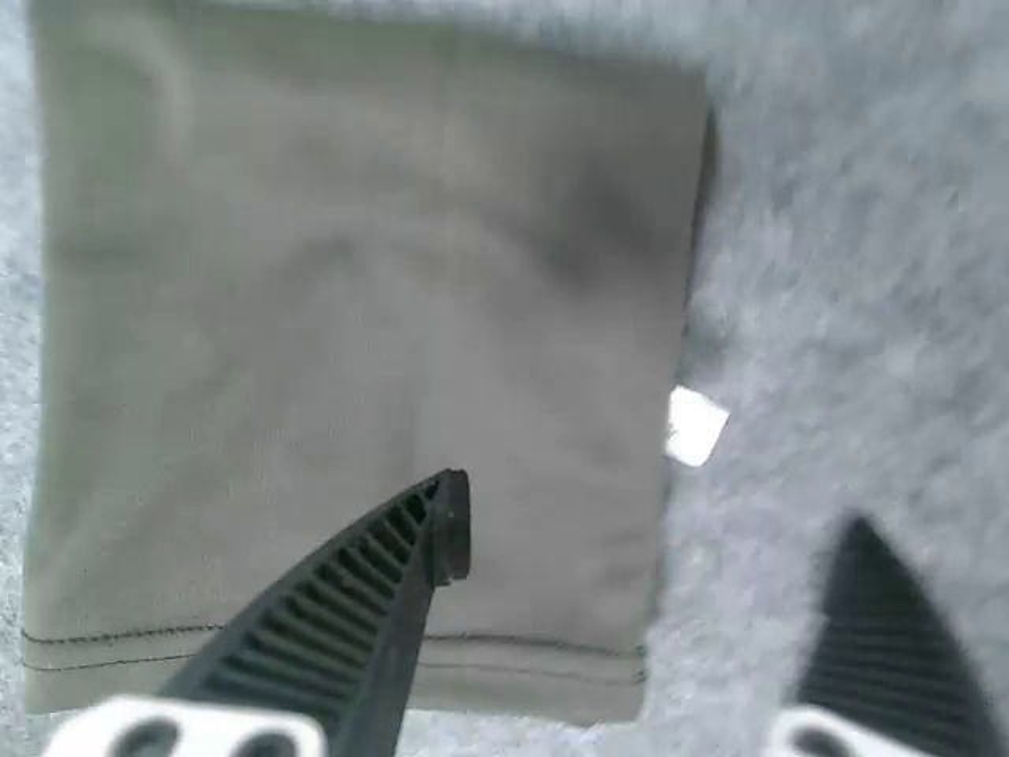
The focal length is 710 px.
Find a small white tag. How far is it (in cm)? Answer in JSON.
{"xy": [696, 428], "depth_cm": 18.5}
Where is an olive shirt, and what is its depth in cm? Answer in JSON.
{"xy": [349, 316], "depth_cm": 18.8}
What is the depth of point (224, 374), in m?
0.20
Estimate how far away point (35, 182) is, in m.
0.19
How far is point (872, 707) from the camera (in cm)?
7.8
